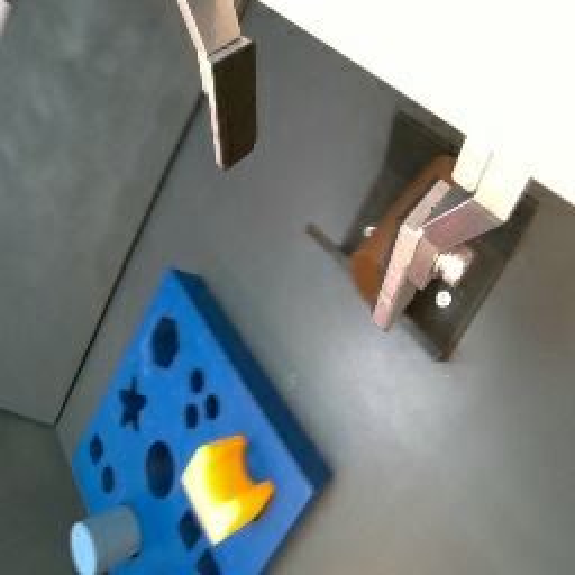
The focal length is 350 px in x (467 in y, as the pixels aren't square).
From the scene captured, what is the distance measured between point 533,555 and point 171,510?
0.994ft

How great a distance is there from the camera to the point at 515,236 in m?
0.256

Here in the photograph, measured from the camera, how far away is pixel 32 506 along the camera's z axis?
17.64 inches

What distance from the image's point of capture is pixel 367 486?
1.005 feet

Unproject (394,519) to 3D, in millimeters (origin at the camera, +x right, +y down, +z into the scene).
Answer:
(95, 145, 293)

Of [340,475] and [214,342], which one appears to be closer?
[340,475]

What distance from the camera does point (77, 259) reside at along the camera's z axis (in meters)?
0.471

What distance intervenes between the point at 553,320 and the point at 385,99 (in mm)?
200

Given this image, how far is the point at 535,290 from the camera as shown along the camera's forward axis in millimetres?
263

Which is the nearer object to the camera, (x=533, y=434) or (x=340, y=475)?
(x=533, y=434)

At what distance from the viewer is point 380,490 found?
30.1 centimetres

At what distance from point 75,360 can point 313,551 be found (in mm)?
392

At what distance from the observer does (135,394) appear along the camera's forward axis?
0.413 metres

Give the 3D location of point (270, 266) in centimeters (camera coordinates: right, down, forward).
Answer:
(-1.1, -1.9, 37.8)

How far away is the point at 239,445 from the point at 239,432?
0.012 meters

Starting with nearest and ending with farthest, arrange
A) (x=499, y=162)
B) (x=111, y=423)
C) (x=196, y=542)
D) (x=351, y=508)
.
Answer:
1. (x=499, y=162)
2. (x=351, y=508)
3. (x=196, y=542)
4. (x=111, y=423)

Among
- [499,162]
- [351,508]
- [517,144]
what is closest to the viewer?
[517,144]

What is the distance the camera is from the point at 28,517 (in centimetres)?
43.8

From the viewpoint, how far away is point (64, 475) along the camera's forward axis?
19.35 inches

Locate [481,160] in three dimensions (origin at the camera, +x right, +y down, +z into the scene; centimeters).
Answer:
(5.3, -2.6, 9.2)

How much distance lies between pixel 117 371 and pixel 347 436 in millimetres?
263

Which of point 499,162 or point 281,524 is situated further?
point 281,524

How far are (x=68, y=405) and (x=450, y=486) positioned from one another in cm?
51.5
